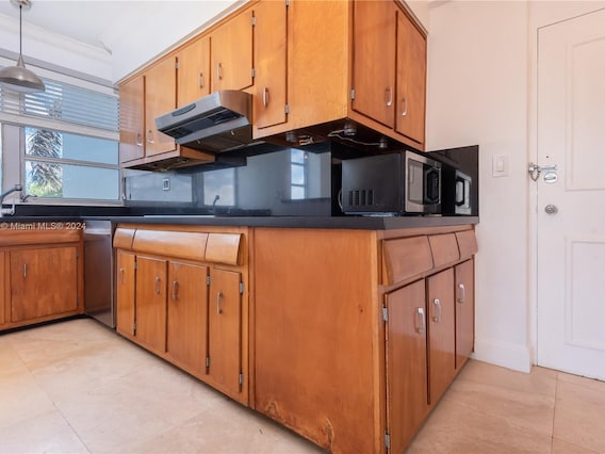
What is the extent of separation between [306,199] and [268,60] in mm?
822

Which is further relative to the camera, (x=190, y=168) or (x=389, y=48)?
(x=190, y=168)

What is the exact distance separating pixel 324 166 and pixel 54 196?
2714mm

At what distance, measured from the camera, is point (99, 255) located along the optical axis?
243 cm

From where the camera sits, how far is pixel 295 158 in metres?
2.05

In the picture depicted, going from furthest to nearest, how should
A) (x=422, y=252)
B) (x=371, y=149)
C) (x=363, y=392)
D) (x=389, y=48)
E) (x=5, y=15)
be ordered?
(x=5, y=15), (x=371, y=149), (x=389, y=48), (x=422, y=252), (x=363, y=392)

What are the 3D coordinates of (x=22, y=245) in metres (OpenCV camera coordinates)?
(-2.15, 0.14, 2.40)

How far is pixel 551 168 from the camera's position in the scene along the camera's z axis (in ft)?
6.17

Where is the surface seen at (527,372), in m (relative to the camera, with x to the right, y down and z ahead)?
(1.26, 0.81, 1.86)

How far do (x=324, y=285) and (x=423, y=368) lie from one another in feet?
1.79

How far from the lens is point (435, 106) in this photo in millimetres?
2215

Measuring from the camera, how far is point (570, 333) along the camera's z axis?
6.05 feet

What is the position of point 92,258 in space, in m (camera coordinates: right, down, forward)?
(-1.69, 0.25, 2.54)

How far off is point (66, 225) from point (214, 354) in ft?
6.72

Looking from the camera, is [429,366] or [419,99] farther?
[419,99]

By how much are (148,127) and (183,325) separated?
6.10ft

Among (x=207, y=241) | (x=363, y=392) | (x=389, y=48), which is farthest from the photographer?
(x=389, y=48)

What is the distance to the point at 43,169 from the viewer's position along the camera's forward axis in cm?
295

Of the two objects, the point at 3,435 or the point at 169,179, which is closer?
the point at 3,435

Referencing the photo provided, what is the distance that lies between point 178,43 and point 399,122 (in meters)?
1.74

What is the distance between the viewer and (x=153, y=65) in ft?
8.75

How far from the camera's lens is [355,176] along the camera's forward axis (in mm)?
1619

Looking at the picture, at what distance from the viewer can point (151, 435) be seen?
1266 mm
